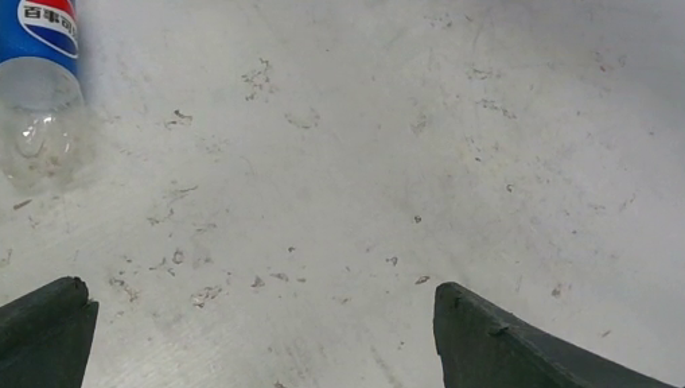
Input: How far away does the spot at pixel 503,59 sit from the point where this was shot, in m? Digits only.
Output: 0.498
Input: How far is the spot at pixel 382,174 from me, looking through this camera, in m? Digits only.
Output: 0.433
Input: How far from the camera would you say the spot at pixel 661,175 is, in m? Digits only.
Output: 0.480
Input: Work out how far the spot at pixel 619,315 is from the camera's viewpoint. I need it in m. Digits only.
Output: 0.424
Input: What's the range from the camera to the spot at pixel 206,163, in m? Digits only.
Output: 0.409
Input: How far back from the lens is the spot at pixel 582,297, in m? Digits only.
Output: 0.424
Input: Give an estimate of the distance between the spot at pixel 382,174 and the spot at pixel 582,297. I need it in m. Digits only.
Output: 0.164
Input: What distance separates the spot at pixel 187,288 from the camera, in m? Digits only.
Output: 0.371
